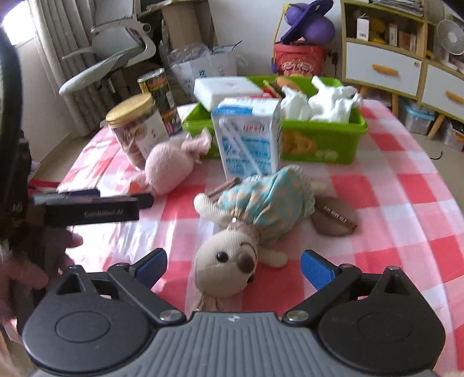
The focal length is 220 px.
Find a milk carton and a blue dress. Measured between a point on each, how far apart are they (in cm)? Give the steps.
Milk carton: pixel (249, 139), depth ≈ 21.0 cm
Blue dress: pixel (255, 214), depth ≈ 17.7 cm
Difference across the image ≈ 7.3 cm
Depth difference = 21.0 - 17.7 = 3.3 cm
Total distance = sqrt(difference across the image^2 + depth difference^2) = sqrt(7.3^2 + 3.3^2) = 8.0 cm
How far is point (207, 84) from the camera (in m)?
0.30
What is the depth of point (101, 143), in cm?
46.3
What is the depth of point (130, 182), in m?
0.26
